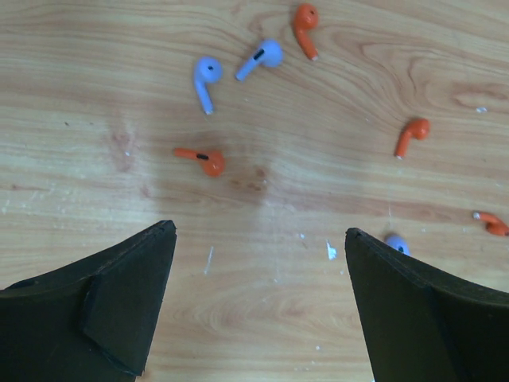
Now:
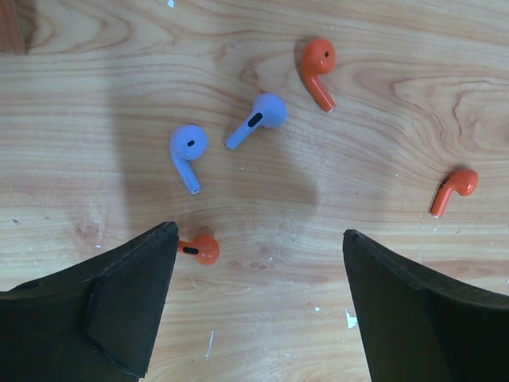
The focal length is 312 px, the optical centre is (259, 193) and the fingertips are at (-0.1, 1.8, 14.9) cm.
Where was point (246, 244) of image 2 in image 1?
[246, 166]
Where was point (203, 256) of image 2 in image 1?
[212, 166]
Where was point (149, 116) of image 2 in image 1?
[179, 50]
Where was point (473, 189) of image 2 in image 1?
[428, 135]
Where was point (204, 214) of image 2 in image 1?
[214, 134]
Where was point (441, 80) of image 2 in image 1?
[398, 47]
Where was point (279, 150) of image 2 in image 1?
[275, 88]
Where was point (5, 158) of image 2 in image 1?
[68, 71]
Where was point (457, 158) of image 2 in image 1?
[414, 111]
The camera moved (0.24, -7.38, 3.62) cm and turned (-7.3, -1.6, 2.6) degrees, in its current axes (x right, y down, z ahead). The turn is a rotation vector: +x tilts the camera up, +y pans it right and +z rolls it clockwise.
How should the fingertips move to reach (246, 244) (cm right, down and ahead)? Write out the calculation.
Match in image 1: (246, 166)
Lens distortion: small
Without the rotation = (246, 166) rotated by (7.3, 1.6, -2.6) degrees = (252, 126)
Shift in y = 126 - 244 = -118 px
Pixels from centre = 126 - 193 = -67 px
Depth = (focal length * move down - pixels from centre * move ahead) / shift = (312 * (-7.38) - (-67) * 3.62) / (-118) = (-2302.56 - (-242.54)) / (-118) = -2060.02 / (-118) = 17.5 cm
Right of the camera = (x - centre x) * depth / focal length = (246 - 259) * 17.5 / 312 = -0.7 cm
Down from the camera = (y - centre y) * depth / focal length = (244 - 193) * 17.5 / 312 = 2.9 cm
Offset = (right, down, depth) - fingertips = (-0.7, 2.9, 17.5) - (-0.1, 1.8, 14.9) = (-0.6, 1.1, 2.6) cm
Between the fingers? no
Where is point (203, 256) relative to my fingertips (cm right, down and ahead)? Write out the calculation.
Match in image 1: (212, 166)
Lens distortion: small
Without the rotation = (212, 166) rotated by (7.3, 1.6, -2.6) degrees = (218, 127)
Shift in y = 127 - 256 = -129 px
Pixels from centre = 127 - 193 = -66 px
Depth = (focal length * move down - pixels from centre * move ahead) / shift = (312 * (-7.38) - (-66) * 3.62) / (-129) = (-2302.56 - (-238.92)) / (-129) = -2063.64 / (-129) = 16.0 cm
Right of the camera = (x - centre x) * depth / focal length = (203 - 259) * 16.0 / 312 = -2.9 cm
Down from the camera = (y - centre y) * depth / focal length = (256 - 193) * 16.0 / 312 = 3.2 cm
Offset = (right, down, depth) - fingertips = (-2.9, 3.2, 16.0) - (-0.1, 1.8, 14.9) = (-2.8, 1.4, 1.1) cm
Between the fingers? maybe
